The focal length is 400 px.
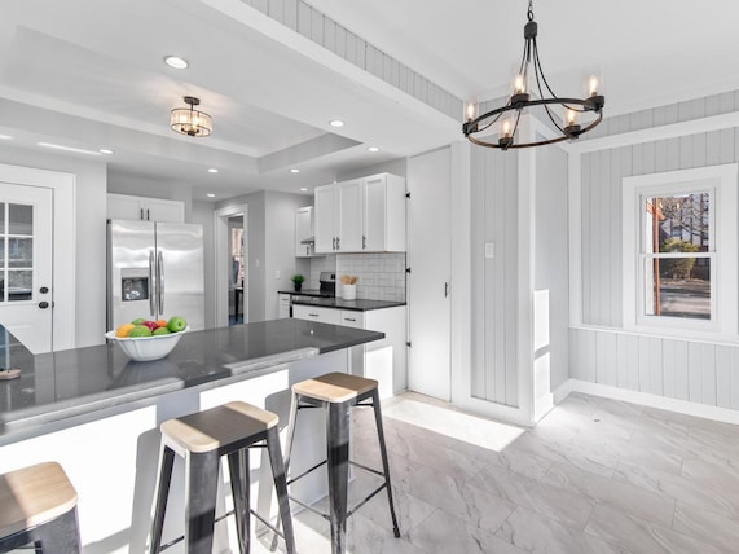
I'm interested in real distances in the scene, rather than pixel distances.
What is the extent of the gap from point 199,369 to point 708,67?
3.99 m

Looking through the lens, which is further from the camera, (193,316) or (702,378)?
(193,316)

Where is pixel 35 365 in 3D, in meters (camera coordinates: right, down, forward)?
(-1.24, 0.33, 1.50)

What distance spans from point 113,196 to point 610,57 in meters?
4.84

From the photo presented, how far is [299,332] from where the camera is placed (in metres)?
2.27

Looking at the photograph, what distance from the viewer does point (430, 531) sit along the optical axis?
6.50 ft

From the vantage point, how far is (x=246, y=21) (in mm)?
1850

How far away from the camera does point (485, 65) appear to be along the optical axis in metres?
2.93

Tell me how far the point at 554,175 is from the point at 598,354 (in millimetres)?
1778

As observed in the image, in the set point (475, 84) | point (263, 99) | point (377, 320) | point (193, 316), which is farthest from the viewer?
point (193, 316)

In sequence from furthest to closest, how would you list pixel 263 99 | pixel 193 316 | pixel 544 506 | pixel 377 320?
pixel 193 316 > pixel 377 320 > pixel 263 99 > pixel 544 506

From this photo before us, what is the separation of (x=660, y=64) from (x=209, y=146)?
4.20 m

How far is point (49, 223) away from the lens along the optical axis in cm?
377

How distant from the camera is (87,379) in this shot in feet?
4.44

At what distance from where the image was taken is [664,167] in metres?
3.50

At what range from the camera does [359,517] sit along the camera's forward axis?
6.88ft

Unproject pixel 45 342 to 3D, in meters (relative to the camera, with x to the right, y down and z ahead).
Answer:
(-2.99, 0.60, 3.74)

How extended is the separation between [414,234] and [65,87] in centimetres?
315

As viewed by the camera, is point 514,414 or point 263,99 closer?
point 263,99

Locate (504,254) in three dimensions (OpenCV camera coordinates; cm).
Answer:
(114, -19, 338)

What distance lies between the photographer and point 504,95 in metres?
3.29

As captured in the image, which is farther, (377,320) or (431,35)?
(377,320)

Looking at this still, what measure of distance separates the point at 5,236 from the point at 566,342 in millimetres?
5256
